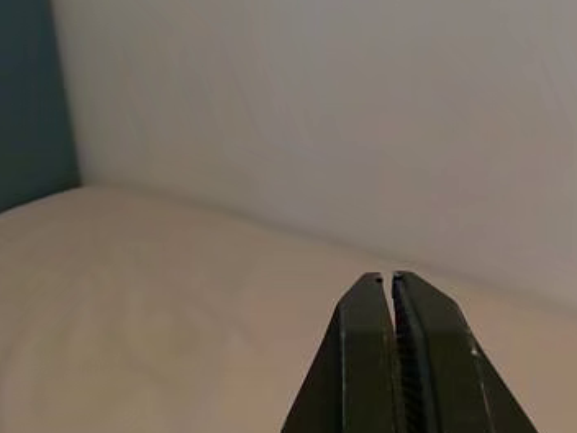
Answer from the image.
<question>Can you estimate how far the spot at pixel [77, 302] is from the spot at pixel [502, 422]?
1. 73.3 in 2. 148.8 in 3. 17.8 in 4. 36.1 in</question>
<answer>4</answer>
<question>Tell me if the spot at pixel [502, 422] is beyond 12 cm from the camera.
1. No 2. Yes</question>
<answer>1</answer>
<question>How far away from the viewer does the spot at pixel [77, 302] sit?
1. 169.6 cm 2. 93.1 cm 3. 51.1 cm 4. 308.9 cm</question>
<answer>2</answer>
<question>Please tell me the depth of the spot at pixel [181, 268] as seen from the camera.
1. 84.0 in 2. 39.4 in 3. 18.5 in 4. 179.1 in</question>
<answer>2</answer>
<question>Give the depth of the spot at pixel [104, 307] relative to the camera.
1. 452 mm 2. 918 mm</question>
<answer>2</answer>
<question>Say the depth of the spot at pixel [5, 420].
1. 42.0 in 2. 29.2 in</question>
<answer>2</answer>
